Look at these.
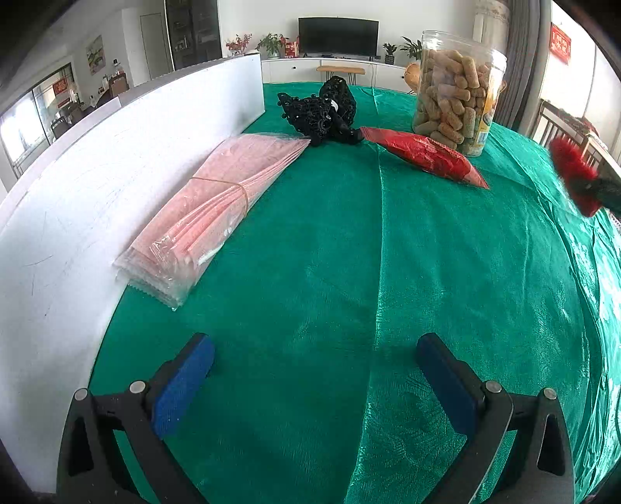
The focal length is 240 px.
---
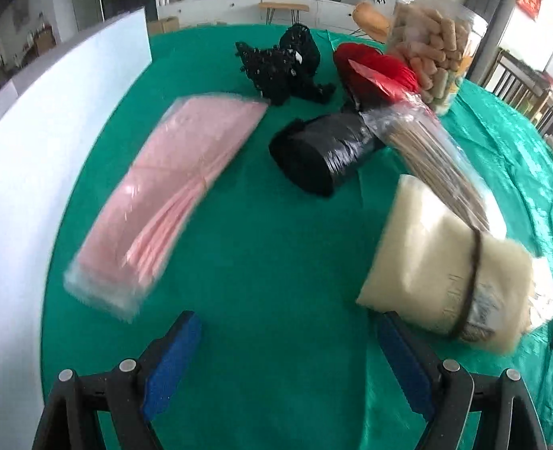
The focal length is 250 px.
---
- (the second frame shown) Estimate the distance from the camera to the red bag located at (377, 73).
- roughly 17.0 cm
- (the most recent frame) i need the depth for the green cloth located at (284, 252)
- roughly 13.4 cm
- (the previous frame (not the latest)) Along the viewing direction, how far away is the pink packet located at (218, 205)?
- roughly 13.0 cm
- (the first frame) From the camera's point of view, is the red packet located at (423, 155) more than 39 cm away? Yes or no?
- no
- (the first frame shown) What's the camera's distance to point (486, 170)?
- roughly 21.1 cm
